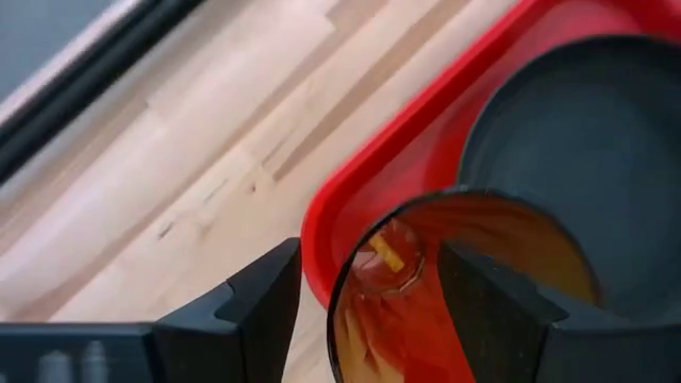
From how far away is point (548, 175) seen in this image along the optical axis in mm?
268

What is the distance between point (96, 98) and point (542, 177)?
34.8 centimetres

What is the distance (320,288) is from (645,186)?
10.45 inches

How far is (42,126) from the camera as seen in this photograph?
25.0 centimetres

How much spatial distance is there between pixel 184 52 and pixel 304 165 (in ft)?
0.417

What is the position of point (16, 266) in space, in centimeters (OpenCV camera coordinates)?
(-24.4, 5.4, 25.5)

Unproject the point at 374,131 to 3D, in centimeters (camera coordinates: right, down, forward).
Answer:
(2.4, -4.9, 27.0)

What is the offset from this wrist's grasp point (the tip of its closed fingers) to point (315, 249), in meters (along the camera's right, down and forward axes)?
(-0.029, 0.020, 0.136)

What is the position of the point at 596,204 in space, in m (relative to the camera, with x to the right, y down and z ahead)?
(0.200, 0.008, 0.269)

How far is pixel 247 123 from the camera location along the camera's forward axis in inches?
10.45

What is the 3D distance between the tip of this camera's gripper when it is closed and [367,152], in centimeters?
14.5

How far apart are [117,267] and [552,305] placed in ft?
0.946

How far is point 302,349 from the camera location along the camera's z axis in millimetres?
264

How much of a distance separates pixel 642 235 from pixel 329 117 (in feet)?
0.863

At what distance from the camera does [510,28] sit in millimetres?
257

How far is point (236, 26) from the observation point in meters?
0.266

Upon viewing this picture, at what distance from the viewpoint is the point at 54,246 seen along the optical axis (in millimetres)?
257

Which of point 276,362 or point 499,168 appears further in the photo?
point 499,168

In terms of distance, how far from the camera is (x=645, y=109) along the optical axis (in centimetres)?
26.4

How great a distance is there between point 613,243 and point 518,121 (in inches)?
4.80

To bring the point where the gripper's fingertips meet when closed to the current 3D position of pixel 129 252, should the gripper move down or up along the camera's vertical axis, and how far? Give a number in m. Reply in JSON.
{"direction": "down", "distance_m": 0.025}

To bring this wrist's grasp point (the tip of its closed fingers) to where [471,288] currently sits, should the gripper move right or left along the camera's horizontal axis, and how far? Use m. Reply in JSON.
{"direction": "right", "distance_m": 0.022}

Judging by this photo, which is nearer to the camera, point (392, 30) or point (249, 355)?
point (249, 355)

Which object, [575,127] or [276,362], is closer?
[276,362]

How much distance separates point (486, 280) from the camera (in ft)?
0.252
